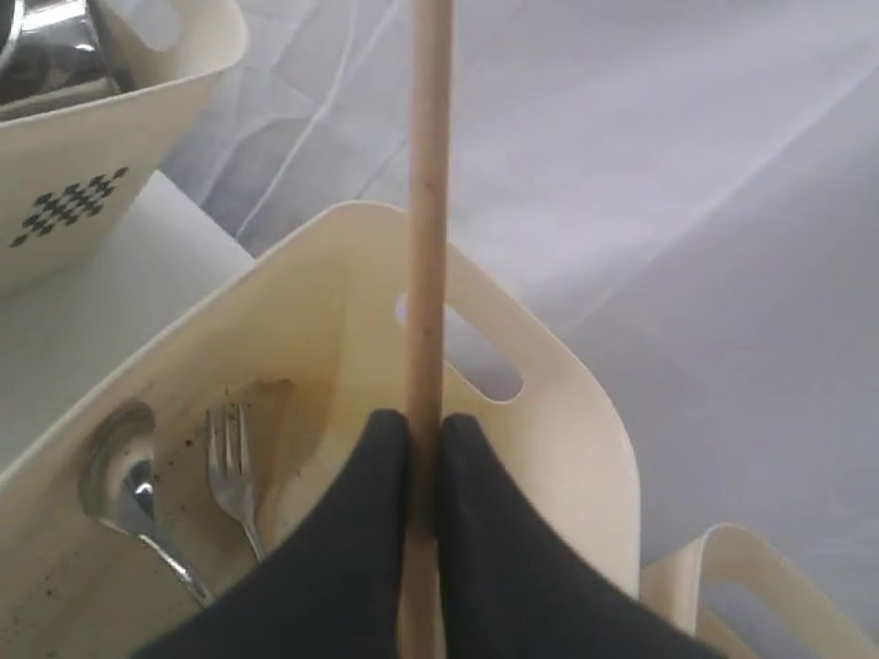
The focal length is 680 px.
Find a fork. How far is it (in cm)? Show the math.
Position in the image: (230, 474)
Opposite edges: (210, 488), (252, 481)
Span in the image = √((252 − 210)² + (488 − 481)²) = 43 px
Actual span ≈ 2.2 cm
Depth = focal length × actual span / span in the image = 680 × 2.2 / 43 = 34.8 cm
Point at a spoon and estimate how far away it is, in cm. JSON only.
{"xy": [129, 426], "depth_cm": 21.5}
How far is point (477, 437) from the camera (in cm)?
10.9
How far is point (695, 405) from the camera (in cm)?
44.3
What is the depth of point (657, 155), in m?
0.39
